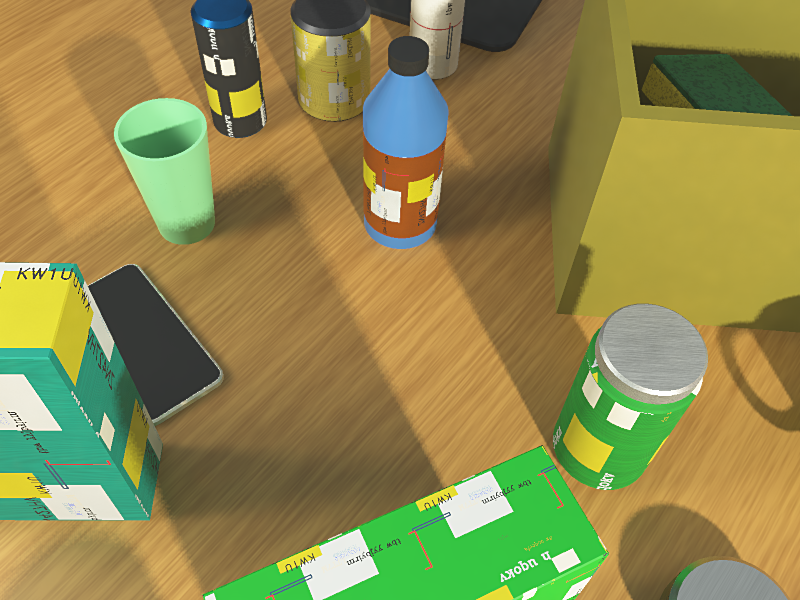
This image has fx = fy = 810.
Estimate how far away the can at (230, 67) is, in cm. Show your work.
True size: about 5.0 cm
Edges: (203, 71), (259, 63)
Size in pixels = sqrt((259 - 203)^2 + (71 - 63)^2) = 57 px
Distance from the camera = focal length * true size / size in pixels = 810 * 5.0 / 57 = 71.1 cm
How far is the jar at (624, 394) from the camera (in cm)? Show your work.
True size: about 7.0 cm
Edges: (580, 365), (673, 427)
Size in pixels = sqrt((673 - 580)^2 + (427 - 365)^2) = 112 px
Distance from the camera = focal length * true size / size in pixels = 810 * 7.0 / 112 = 50.6 cm
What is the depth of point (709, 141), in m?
0.522
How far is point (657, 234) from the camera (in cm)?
59.8
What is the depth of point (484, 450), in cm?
61.5
